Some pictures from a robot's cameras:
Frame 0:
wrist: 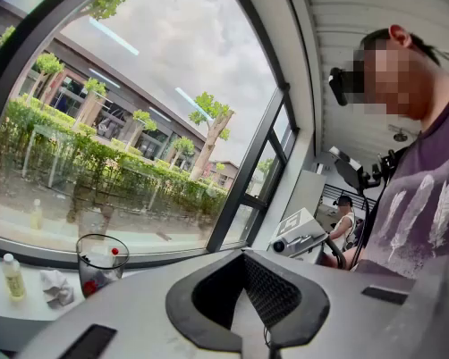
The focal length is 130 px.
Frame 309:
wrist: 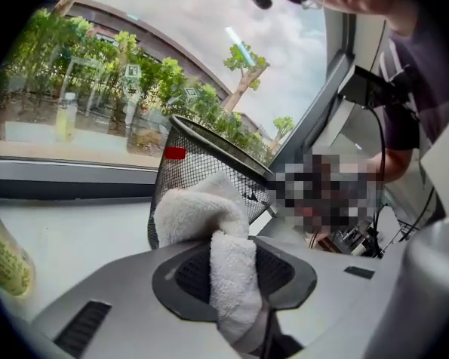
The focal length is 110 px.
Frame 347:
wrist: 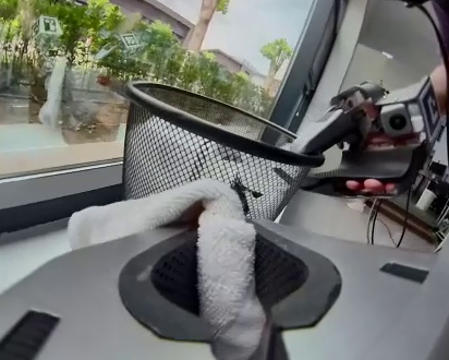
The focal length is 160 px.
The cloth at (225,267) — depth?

0.09 m

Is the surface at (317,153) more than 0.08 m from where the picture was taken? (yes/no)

yes

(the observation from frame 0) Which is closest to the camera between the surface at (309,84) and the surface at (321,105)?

the surface at (309,84)

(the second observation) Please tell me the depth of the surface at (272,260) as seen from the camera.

0.06 m

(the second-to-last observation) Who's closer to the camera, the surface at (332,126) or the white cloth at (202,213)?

the white cloth at (202,213)

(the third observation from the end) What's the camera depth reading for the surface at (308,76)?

1.13 m

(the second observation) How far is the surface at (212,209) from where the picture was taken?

0.09 m

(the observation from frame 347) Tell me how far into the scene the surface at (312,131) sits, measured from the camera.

0.17 m

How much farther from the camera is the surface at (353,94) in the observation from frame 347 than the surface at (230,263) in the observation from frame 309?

0.09 m

